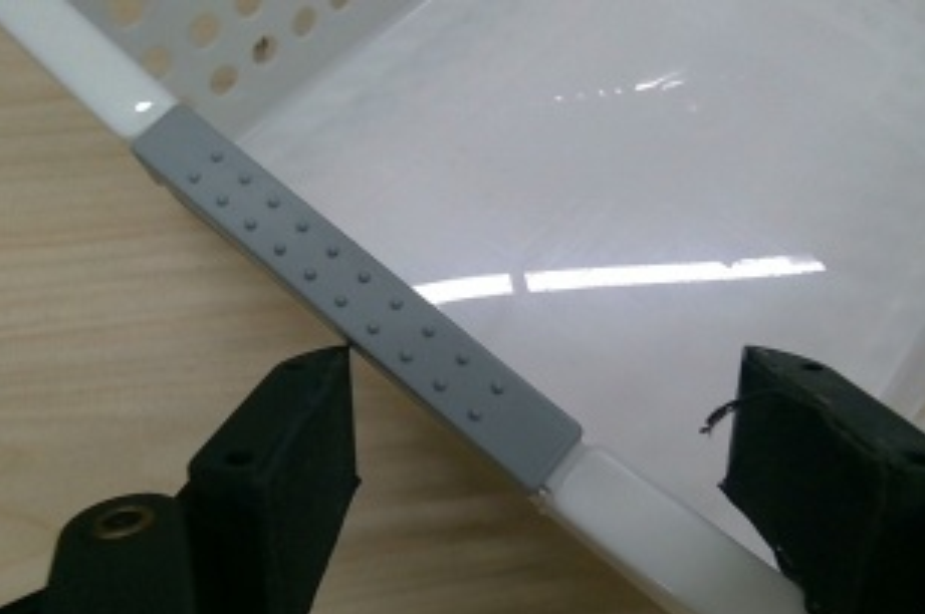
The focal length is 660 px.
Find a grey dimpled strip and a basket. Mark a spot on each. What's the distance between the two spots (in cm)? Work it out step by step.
Grey dimpled strip: at (360, 296), depth ≈ 9.4 cm
Basket: at (573, 191), depth ≈ 19.6 cm
Difference across the image ≈ 6.0 cm
Depth difference = 19.6 - 9.4 = 10.2 cm
Straight-line distance = √(difference across the image² + depth difference²) = √(6.0² + 10.2²) = 11.8 cm
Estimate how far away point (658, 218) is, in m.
0.194
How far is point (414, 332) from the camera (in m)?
0.092
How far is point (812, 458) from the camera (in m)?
0.080
